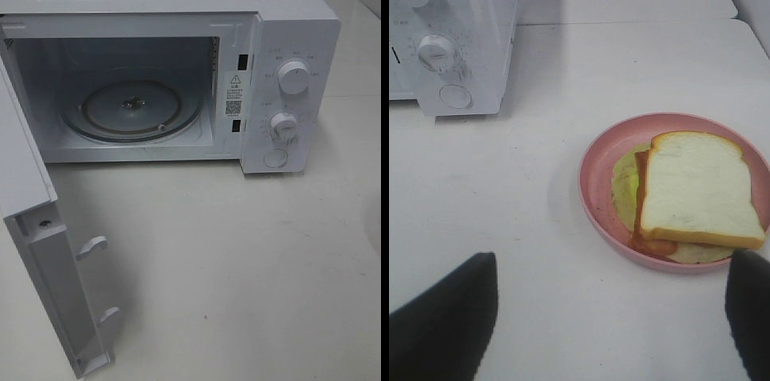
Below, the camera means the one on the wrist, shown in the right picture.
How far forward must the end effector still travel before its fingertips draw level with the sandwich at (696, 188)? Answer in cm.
Looks like 25.1 centimetres.

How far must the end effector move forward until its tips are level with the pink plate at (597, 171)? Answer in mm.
Roughly 324 millimetres ahead of the tips.

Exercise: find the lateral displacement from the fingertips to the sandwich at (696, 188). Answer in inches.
Around 3.4 inches to the right.

